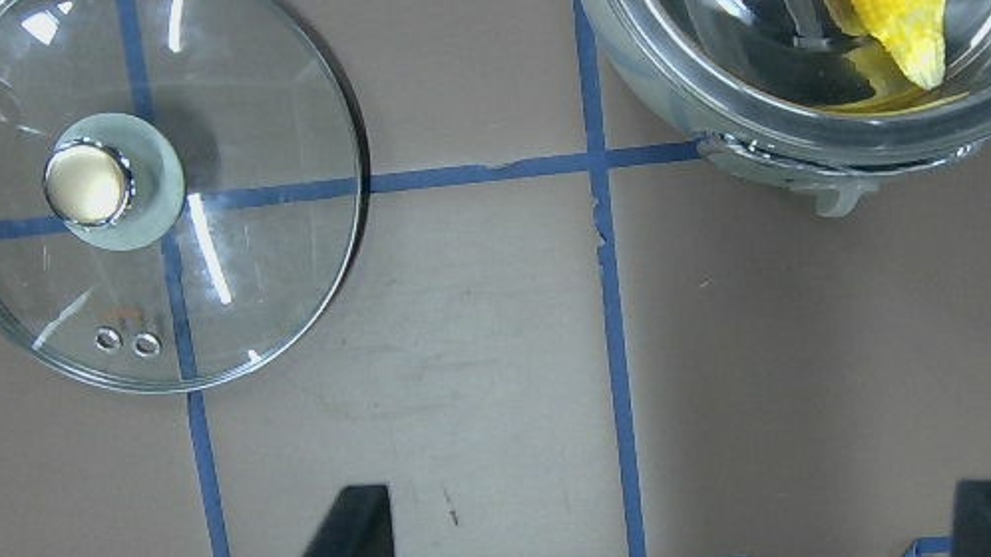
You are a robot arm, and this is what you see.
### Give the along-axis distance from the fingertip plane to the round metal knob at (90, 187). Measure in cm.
About 28.7 centimetres, forward only.

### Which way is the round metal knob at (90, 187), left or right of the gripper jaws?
My answer: left.

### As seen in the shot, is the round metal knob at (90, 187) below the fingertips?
No.

